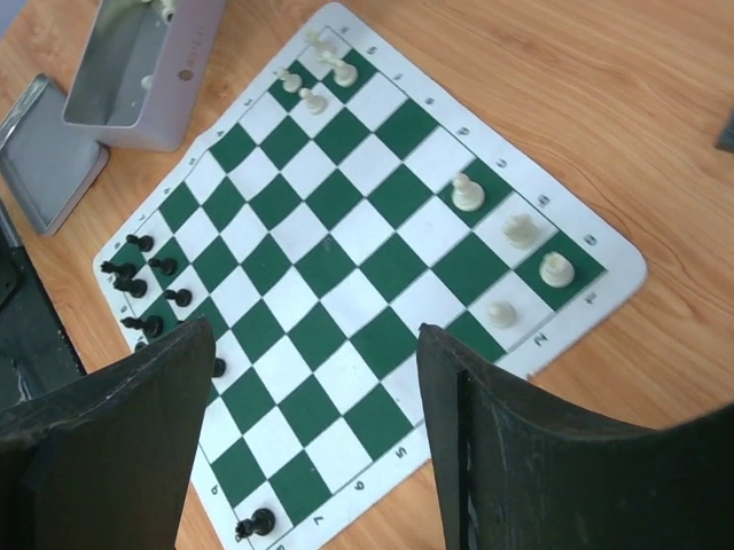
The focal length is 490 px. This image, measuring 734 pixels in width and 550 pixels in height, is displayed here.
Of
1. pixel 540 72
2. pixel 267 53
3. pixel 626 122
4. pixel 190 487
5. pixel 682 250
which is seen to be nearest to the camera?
pixel 682 250

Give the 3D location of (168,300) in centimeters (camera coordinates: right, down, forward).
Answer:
(-17.3, 2.2, 41.6)

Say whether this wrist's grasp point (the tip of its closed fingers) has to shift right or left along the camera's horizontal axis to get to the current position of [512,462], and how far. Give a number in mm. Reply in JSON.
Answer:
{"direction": "right", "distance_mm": 37}

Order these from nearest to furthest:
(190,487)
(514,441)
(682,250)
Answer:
(514,441) → (682,250) → (190,487)

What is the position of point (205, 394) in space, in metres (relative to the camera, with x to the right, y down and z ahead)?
(-0.046, 0.034, 0.137)

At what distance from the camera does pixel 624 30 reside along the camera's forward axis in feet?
1.05

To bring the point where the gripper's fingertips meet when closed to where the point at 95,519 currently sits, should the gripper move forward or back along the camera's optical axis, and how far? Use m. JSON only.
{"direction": "back", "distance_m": 0.075}

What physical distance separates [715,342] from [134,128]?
1.445ft

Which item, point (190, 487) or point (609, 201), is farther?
point (190, 487)

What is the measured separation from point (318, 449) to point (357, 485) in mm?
35

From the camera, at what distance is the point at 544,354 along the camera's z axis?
29.6 centimetres

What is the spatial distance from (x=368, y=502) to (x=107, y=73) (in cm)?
47.8

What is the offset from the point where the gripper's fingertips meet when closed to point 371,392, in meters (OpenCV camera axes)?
(0.018, 0.061, 0.182)

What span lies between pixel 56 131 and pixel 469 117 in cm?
46.6

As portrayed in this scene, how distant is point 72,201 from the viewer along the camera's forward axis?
0.49 m

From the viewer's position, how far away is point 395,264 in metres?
0.34

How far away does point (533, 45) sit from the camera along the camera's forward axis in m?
0.34

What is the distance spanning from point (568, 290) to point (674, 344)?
60 millimetres

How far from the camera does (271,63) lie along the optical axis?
42.9cm

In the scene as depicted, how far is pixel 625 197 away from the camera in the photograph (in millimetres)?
299

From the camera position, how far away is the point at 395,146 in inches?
14.31

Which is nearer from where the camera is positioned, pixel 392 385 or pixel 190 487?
pixel 392 385

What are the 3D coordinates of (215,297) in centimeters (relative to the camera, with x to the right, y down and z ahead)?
(-12.5, 1.8, 39.7)

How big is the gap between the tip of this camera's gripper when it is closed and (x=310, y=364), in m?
0.21

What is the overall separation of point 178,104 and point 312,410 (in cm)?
30.3

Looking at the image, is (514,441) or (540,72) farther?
(540,72)

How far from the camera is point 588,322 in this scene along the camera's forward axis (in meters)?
0.29
